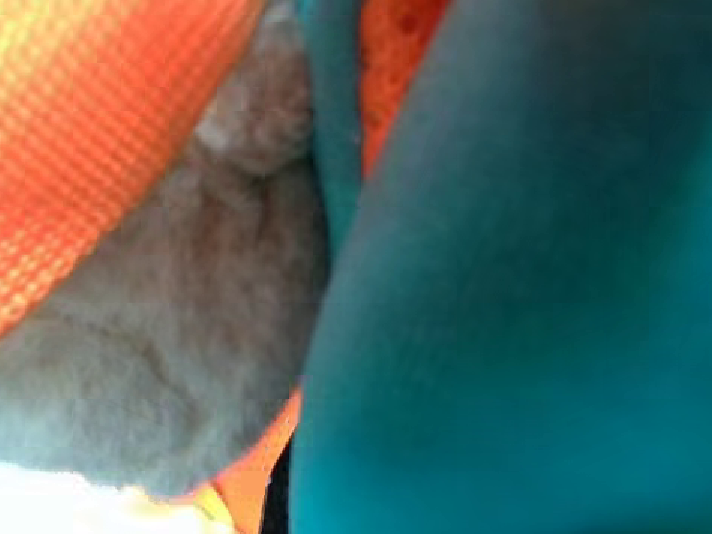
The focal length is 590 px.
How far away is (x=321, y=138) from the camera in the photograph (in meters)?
0.07

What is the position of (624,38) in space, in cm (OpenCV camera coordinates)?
(2.1, -1.8, 4.7)

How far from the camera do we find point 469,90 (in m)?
0.06

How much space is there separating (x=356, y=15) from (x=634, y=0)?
25mm

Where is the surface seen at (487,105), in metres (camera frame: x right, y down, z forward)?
(0.011, -0.014, 0.051)

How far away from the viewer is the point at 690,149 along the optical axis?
0.05m

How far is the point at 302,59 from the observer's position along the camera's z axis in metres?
0.06

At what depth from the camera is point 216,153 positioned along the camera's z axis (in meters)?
0.07

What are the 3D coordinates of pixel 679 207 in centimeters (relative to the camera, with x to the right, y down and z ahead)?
(2.6, -0.5, 4.7)

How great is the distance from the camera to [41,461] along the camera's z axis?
6.6 centimetres

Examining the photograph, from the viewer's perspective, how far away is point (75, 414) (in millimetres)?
67

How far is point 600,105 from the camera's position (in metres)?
0.05

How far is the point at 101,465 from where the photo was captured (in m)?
0.07
